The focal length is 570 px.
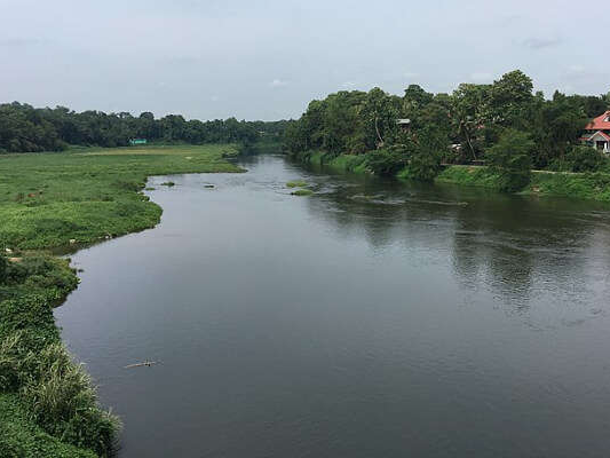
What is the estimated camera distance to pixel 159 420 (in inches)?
783

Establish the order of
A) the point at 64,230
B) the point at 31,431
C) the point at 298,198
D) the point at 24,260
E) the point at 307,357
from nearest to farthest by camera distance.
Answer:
the point at 31,431 < the point at 307,357 < the point at 24,260 < the point at 64,230 < the point at 298,198

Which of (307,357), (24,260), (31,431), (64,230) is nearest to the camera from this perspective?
(31,431)

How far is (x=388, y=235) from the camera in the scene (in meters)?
49.6

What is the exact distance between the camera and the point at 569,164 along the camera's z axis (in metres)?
76.2

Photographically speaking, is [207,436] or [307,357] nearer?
[207,436]

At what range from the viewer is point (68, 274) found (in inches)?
1400

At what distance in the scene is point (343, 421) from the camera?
782 inches

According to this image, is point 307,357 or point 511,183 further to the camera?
point 511,183

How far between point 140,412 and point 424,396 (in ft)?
34.2

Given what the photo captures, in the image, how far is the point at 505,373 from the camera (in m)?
23.2

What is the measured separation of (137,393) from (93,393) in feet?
8.40

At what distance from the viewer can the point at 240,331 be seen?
27.8 meters

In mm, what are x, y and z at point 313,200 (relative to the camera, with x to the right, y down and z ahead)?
(1020, -3478, 70682)

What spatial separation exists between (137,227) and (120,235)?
296cm

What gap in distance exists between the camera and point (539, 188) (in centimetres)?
7559

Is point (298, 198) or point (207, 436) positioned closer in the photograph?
point (207, 436)

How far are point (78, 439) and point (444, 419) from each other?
1202cm

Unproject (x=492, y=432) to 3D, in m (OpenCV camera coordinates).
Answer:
(6.36, 6.88, 19.16)

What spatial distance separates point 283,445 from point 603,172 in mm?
68816

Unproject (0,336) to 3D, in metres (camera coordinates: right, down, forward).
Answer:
(-11.52, 4.05, 21.83)

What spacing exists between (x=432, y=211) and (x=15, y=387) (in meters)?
49.6

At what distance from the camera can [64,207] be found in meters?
53.9
